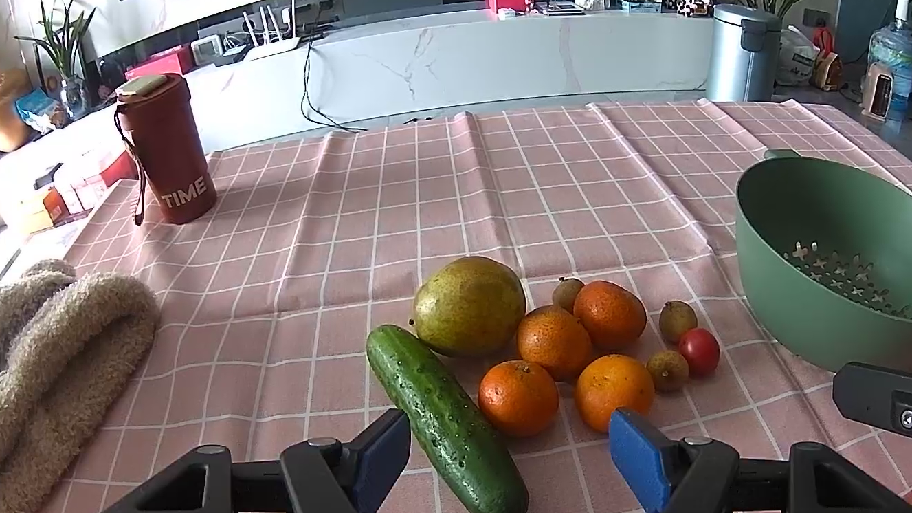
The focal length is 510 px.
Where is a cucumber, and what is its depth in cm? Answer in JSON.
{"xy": [458, 440], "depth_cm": 24.2}
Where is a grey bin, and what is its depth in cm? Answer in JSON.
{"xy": [745, 34], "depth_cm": 136.7}
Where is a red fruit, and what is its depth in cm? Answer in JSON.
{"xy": [699, 347], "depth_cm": 29.5}
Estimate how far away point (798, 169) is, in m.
0.360
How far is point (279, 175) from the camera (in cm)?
53.8
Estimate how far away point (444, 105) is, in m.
1.704
